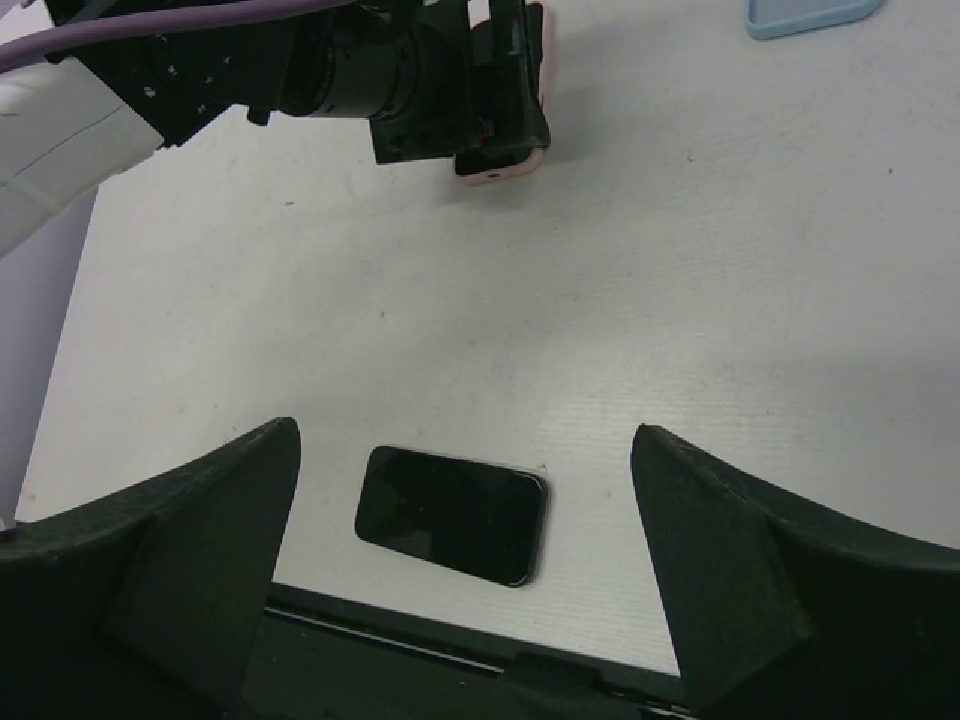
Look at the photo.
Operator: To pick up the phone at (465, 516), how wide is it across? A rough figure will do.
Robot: About 7 centimetres.
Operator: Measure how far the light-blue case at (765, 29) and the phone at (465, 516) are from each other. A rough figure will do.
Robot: Somewhere around 37 centimetres.
